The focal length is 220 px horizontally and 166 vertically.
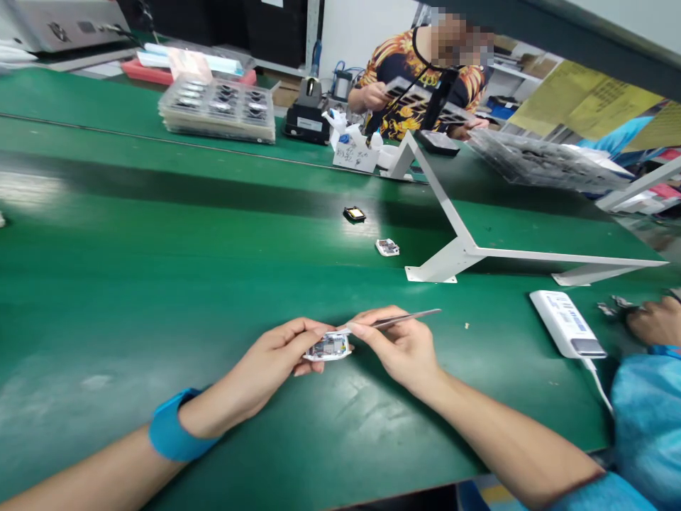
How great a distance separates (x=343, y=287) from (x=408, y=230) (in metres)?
0.239

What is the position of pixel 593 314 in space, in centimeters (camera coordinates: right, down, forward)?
(53.6, 16.7, 41.5)

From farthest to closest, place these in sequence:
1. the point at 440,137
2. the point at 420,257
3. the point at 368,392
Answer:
1. the point at 440,137
2. the point at 420,257
3. the point at 368,392

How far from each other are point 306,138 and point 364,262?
1.819 ft

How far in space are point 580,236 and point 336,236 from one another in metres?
0.423

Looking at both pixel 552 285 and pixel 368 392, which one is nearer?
pixel 368 392

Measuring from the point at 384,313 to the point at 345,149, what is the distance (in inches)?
21.25

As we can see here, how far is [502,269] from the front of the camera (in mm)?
436

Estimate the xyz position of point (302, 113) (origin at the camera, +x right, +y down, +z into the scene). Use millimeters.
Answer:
(-96, -500, 611)

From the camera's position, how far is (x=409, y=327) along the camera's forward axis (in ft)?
0.746

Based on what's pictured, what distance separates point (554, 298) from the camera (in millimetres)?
373

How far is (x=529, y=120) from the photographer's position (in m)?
0.436

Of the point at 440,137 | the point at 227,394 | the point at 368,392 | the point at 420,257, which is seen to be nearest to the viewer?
the point at 227,394

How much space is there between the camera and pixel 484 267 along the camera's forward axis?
43.0 cm

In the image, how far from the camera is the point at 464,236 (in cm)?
28.7

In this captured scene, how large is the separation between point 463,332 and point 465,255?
0.562ft

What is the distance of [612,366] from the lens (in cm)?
33.5

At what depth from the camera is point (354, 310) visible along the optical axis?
336mm

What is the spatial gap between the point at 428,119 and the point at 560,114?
28.0 centimetres

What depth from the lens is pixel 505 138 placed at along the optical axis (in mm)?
472

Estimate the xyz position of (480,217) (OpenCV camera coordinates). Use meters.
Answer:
(0.212, -0.075, 0.315)

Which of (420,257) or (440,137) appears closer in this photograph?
(420,257)
